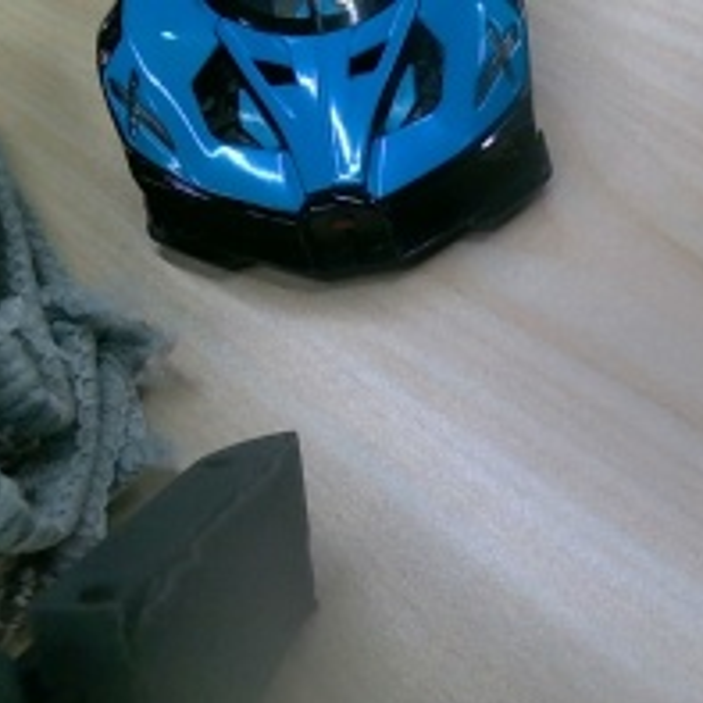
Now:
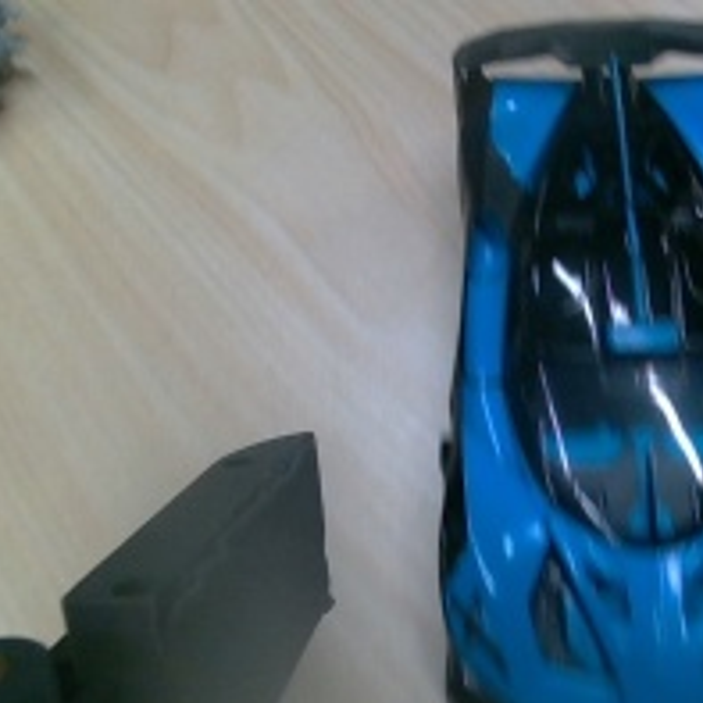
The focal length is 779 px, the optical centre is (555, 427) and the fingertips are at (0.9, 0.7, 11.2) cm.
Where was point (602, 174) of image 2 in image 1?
out of view
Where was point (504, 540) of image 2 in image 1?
[164, 33]
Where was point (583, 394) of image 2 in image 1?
out of view
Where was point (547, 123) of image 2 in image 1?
out of view
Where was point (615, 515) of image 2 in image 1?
[281, 10]
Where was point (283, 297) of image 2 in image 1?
out of view
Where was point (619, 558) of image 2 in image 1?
[285, 43]
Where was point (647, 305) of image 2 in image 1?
out of view
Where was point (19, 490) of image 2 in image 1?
out of view
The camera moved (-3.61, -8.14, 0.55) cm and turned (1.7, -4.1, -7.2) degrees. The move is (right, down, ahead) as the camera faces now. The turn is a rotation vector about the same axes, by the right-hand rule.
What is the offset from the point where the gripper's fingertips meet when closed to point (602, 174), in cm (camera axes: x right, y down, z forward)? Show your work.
In image 1: out of view, so can't triangulate
Estimated depth ≈ 15.3 cm
Right of the camera = (x - centre x) × depth / focal length = (602 - 555) × 15.3 / 779 = 0.9 cm
Down from the camera = (y - centre y) × depth / focal length = (174 - 427) × 15.3 / 779 = -5.0 cm
Offset = (right, down, depth) - fingertips = (0.9, -5.0, 15.3) - (0.9, 0.7, 11.2) = (0.0, -5.7, 4.1) cm
Between the fingers? no
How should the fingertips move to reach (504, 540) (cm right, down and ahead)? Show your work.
In image 1: (164, 33)
Lens distortion: small
With the camera's turn undone = (164, 33) rotated by (-1.7, 4.1, 7.2) degrees = (284, 33)
Parallax in y = 33 - 540 = -507 px
Pixels from centre = 33 - 427 = -394 px
Depth = (focal length × move down - pixels from centre × move ahead) / parallax = (779 × (-8.14) - (-394) × 0.55) / (-507) = (-6341.06 - (-216.7)) / (-507) = -6124.36 / (-507) = 12.1 cm
Right of the camera = (x - centre x) × depth / focal length = (504 - 555) × 12.1 / 779 = -0.8 cm
Down from the camera = (y - centre y) × depth / focal length = (540 - 427) × 12.1 / 779 = 1.8 cm
Offset = (right, down, depth) - fingertips = (-0.8, 1.8, 12.1) - (0.9, 0.7, 11.2) = (-1.7, 1.1, 0.9) cm
Between the fingers? maybe
